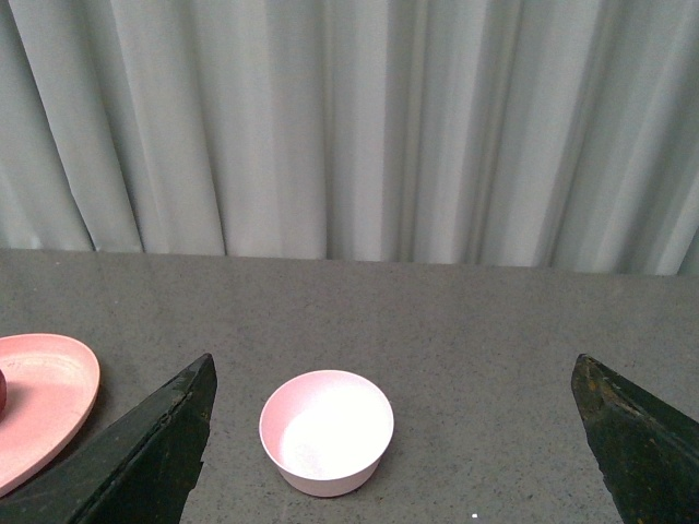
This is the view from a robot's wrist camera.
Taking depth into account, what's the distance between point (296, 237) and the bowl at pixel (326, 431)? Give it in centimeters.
It's about 37.5 centimeters.
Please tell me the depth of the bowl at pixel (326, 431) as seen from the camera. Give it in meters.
It's about 0.434 meters away.
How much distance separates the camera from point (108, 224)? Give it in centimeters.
Estimated at 72.6 centimeters.
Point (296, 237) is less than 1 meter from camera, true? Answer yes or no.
yes
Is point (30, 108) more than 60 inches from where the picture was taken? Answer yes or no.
no
